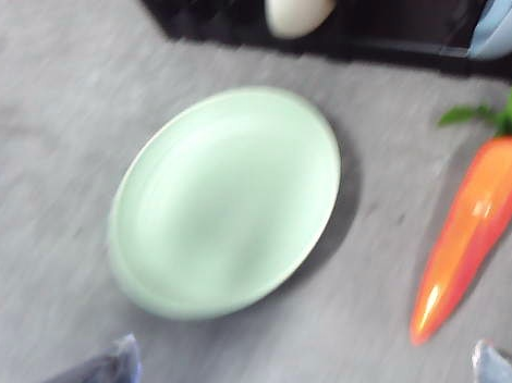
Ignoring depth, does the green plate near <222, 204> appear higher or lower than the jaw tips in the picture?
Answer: higher
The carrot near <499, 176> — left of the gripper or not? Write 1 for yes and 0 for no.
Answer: 0
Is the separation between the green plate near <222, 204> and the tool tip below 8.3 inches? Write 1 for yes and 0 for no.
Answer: 0
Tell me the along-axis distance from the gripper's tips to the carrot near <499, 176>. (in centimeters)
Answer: 19.3
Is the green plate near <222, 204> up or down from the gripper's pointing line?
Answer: down
